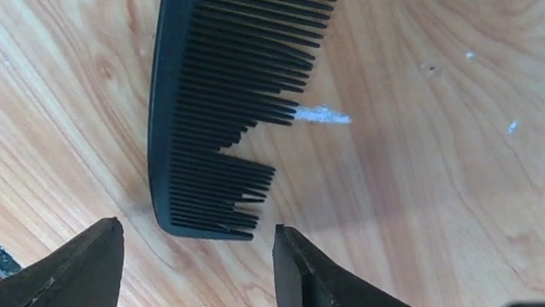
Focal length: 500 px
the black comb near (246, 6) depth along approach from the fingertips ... 1.5 cm
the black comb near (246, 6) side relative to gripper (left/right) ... right
